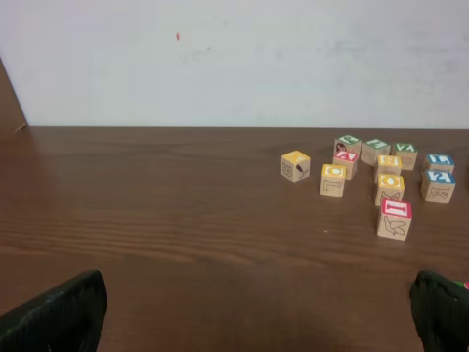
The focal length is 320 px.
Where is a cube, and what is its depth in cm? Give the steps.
Pixel: (395, 214)
Edges: (391, 238), (398, 202)
Size in pixels = √((398 − 391)² + (238 − 202)²) = 37 px
Actual size ≈ 4.0 cm
Depth = focal length × actual size ÷ size in pixels = 320 × 4.0 ÷ 37 = 34.6 cm
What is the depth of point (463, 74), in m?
0.547
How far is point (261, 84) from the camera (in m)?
0.582
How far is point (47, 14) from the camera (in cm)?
54.7
